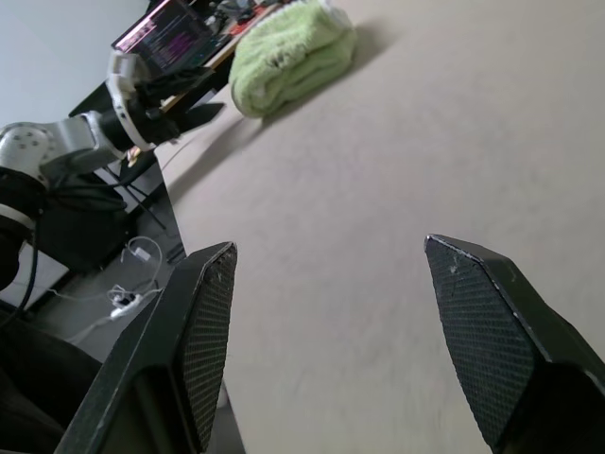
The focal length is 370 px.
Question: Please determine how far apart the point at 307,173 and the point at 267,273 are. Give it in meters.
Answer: Roughly 0.091 meters in a straight line.

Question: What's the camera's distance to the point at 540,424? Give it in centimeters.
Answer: It's about 6.2 centimeters away.

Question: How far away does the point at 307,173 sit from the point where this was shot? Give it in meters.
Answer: Maybe 0.291 meters.

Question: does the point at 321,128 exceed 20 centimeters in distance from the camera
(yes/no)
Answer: yes

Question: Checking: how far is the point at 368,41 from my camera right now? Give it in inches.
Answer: I'd say 15.2 inches.

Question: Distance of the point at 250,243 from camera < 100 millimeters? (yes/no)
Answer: no

